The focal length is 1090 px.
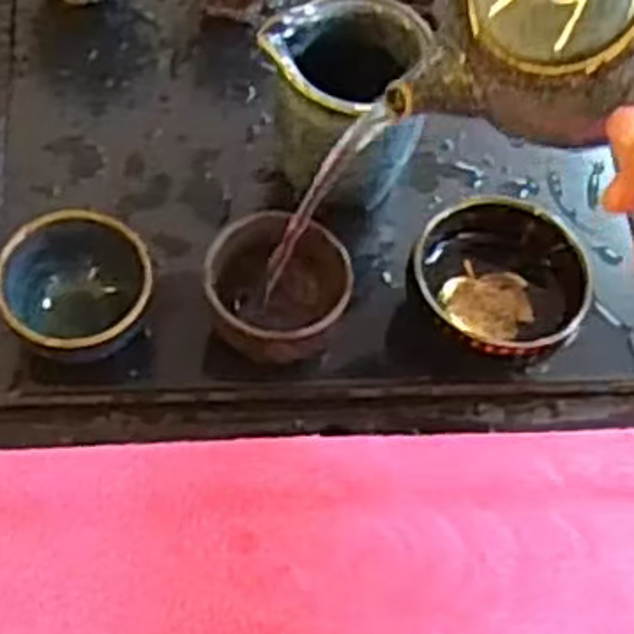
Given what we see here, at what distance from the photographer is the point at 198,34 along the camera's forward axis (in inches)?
22.43

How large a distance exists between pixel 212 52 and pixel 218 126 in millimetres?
52

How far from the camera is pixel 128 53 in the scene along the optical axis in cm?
55.9

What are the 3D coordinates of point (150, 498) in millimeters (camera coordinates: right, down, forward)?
(-64, 71, 416)

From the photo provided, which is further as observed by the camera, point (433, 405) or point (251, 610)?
point (433, 405)

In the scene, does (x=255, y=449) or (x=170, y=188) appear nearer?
(x=255, y=449)

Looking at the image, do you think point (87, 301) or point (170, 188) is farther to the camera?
point (170, 188)

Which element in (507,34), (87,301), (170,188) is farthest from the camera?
(170,188)

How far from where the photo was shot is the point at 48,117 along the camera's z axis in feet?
1.743

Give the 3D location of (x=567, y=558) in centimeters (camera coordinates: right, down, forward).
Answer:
(9.7, 9.4, 42.5)

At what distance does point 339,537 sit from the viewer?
1.375 ft

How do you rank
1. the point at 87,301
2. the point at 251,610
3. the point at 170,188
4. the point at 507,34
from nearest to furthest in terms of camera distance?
the point at 507,34 → the point at 251,610 → the point at 87,301 → the point at 170,188

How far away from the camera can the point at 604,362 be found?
0.506 m

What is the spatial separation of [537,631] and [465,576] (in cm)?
3.3

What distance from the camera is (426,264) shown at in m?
0.468

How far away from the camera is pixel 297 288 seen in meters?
0.475

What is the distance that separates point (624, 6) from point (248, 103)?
249 millimetres

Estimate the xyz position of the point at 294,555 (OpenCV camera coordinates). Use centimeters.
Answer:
(-0.9, 9.1, 41.3)

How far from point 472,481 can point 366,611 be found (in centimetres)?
6.9

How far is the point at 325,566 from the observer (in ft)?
1.355

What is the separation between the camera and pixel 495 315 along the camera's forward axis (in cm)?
48.4
